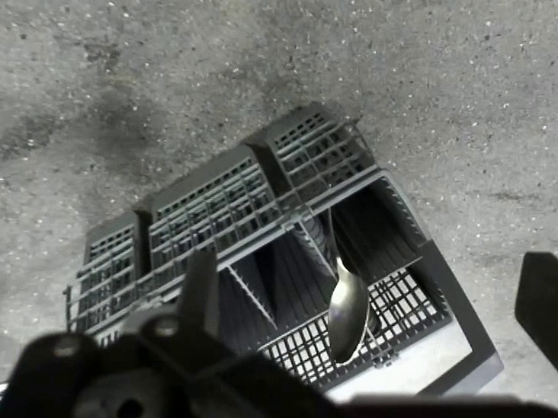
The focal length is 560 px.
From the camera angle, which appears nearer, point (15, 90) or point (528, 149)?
point (15, 90)

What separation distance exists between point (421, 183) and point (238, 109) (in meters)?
0.180

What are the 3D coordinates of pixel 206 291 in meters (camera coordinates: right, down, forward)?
(-0.017, 0.020, 0.132)

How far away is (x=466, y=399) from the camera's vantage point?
3.92 inches

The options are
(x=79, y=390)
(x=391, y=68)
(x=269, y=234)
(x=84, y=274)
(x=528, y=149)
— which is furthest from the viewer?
(x=528, y=149)

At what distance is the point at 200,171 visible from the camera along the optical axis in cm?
40.8

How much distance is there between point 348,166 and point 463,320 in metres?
0.106

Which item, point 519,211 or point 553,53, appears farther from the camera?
point 519,211

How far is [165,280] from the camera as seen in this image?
33.0 centimetres

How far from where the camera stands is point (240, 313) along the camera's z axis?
0.382 m

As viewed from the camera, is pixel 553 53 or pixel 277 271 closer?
pixel 277 271

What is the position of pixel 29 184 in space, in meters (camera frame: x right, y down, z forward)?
(-0.174, -0.017, 0.385)

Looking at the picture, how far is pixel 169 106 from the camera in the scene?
14.98 inches

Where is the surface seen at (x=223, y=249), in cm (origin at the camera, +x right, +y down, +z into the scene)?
(-3.2, 2.4, 32.5)

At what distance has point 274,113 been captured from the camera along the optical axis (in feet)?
1.330

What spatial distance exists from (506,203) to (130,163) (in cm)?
33.9

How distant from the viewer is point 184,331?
0.372 feet

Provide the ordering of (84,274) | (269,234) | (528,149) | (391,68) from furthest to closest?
(528,149), (391,68), (84,274), (269,234)

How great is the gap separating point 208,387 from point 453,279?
0.846 ft

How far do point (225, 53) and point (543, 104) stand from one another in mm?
271

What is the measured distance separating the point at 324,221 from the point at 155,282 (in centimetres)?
11.6

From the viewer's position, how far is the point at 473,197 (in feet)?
1.659

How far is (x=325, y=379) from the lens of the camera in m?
0.389
